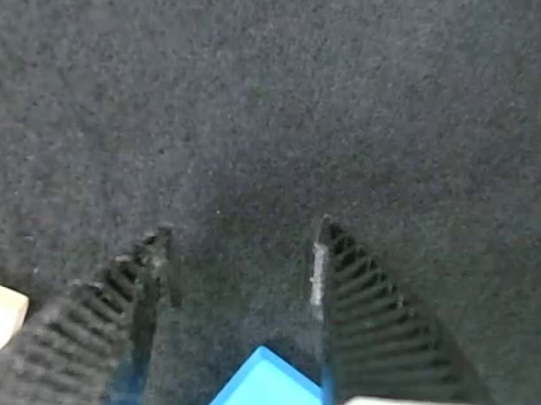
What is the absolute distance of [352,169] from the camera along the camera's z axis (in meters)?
0.132

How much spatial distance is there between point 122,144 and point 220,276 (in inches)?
1.52

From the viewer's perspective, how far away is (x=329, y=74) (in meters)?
0.127

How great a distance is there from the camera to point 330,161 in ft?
0.432

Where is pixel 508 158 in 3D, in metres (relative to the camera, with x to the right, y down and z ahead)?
(0.054, -0.010, 0.134)

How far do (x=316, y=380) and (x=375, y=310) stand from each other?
44 mm

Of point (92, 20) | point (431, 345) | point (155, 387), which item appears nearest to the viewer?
point (431, 345)

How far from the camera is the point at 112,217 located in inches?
5.22

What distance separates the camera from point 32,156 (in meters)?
0.128

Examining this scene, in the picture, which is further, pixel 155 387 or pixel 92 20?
pixel 155 387

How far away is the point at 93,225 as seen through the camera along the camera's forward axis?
0.133 meters

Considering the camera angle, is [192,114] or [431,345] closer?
[431,345]

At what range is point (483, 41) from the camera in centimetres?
12.7

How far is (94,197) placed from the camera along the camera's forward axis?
0.430 ft

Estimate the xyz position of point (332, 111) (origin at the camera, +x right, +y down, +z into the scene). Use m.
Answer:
(0.014, -0.021, 0.129)

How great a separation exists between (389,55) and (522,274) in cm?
6.1

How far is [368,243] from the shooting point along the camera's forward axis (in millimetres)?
137

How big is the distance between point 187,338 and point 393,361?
0.061m

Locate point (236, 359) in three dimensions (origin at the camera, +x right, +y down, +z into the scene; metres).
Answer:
(-0.008, 0.039, 0.142)

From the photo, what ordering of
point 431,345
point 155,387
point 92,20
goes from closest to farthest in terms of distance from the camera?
point 431,345 < point 92,20 < point 155,387

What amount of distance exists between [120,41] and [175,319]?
66 millimetres

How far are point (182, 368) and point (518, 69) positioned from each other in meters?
0.105

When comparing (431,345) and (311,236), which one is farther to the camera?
(311,236)
